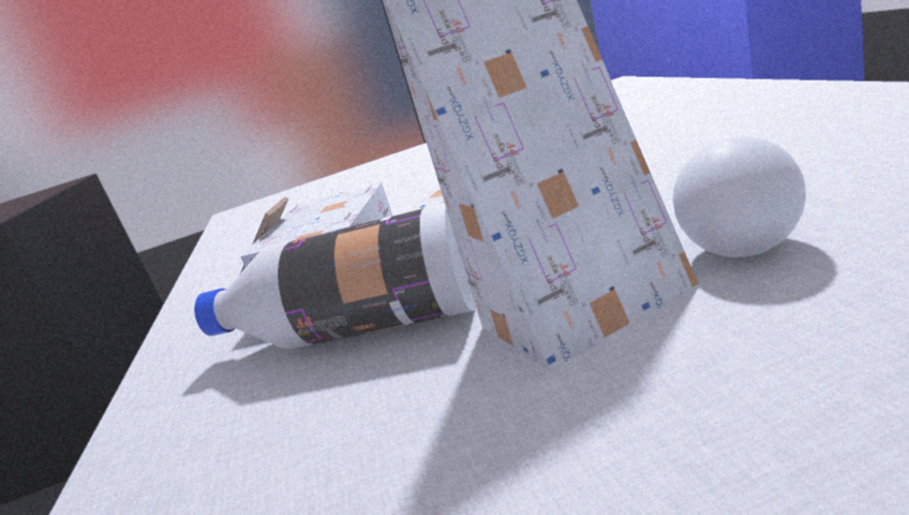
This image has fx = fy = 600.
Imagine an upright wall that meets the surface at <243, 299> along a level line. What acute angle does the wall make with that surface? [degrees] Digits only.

24

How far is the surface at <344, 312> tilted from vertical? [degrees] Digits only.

9

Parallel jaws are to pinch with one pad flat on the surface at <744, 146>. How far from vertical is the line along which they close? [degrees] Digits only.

21

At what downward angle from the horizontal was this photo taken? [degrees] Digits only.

21

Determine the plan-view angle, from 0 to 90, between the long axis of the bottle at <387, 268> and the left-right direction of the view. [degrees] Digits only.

6

